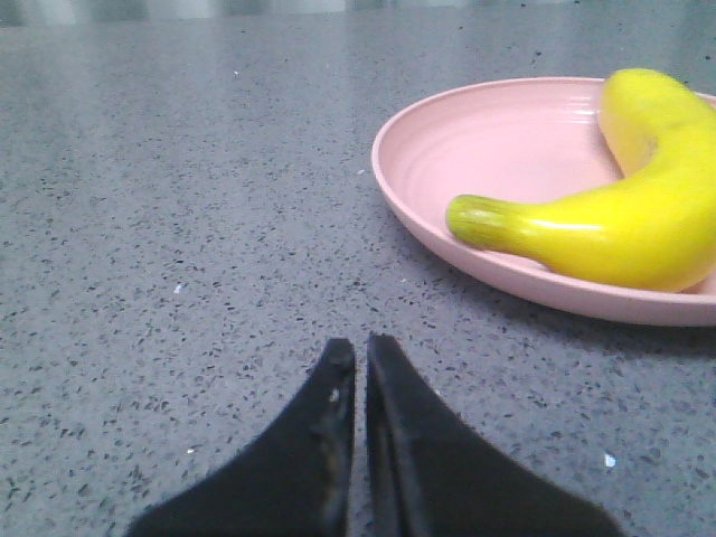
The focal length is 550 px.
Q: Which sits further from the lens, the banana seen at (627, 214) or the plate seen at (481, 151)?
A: the plate
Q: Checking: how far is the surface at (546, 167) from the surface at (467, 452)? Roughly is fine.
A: 0.24 m
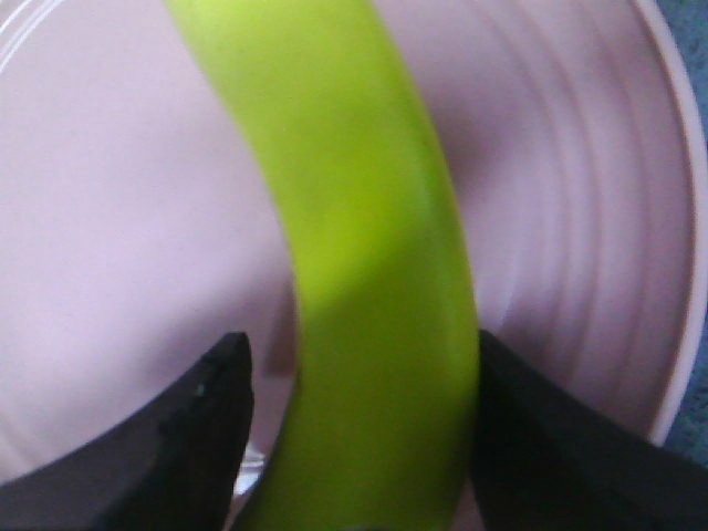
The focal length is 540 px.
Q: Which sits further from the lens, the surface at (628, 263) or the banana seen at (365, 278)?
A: the surface at (628, 263)
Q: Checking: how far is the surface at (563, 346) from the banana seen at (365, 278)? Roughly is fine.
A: 0.06 m
